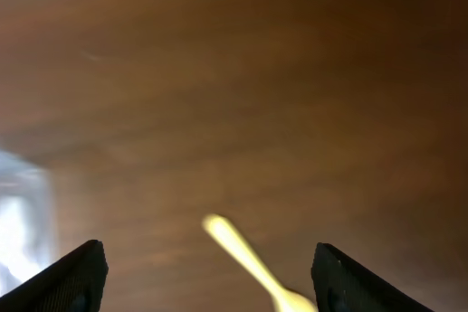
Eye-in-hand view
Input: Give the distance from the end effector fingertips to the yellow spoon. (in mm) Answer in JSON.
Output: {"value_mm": 235}
